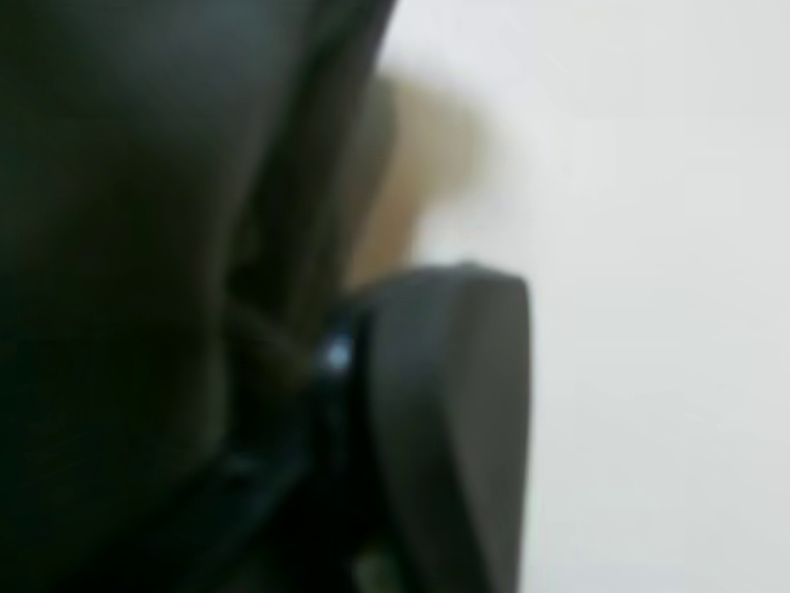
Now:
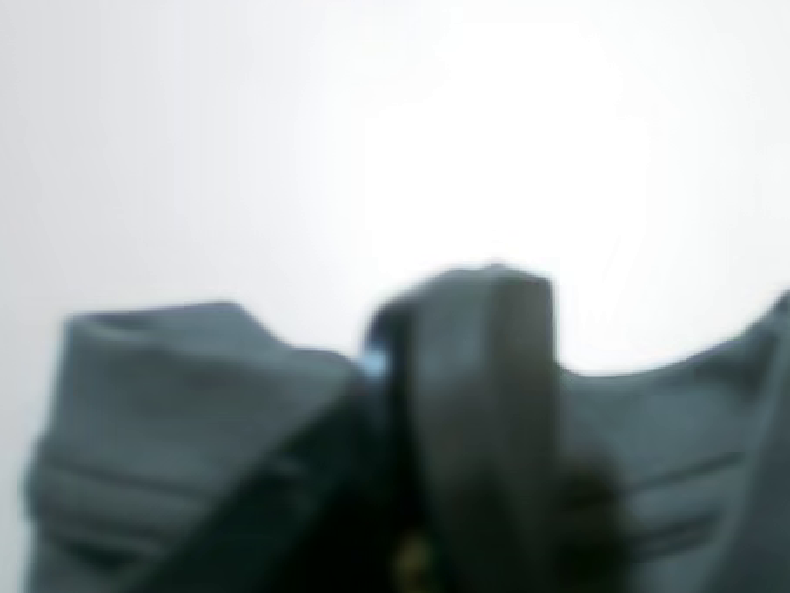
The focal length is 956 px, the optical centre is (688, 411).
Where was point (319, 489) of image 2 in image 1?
on the gripper
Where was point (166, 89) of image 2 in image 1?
out of view
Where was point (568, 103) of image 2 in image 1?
out of view
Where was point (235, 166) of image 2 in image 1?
out of view
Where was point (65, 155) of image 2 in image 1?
out of view
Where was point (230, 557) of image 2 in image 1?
on the gripper
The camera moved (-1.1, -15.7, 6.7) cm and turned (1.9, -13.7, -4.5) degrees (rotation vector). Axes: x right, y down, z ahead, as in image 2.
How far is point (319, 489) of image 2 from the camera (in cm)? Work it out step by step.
In image 1: it moves with the camera, so can't triangulate
Estimated depth ~ 8.3 cm
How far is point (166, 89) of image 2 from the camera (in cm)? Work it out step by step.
In image 1: out of view, so can't triangulate
Estimated depth ~ 20.7 cm
